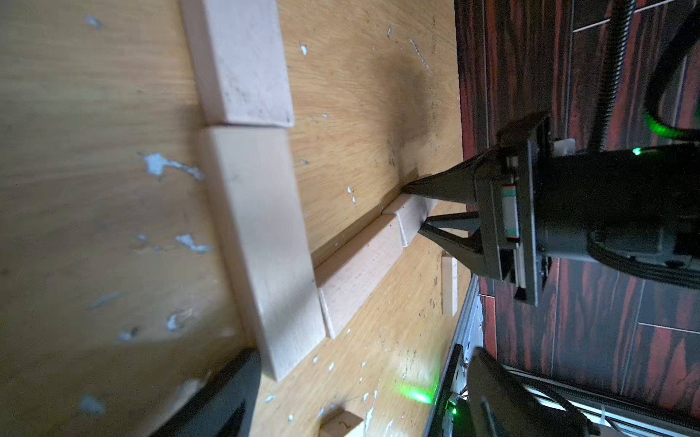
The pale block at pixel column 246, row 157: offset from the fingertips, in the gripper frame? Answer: 38 millimetres to the left, then 69 millimetres up, then 21 millimetres forward.
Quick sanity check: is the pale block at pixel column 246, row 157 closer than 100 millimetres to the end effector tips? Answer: Yes.
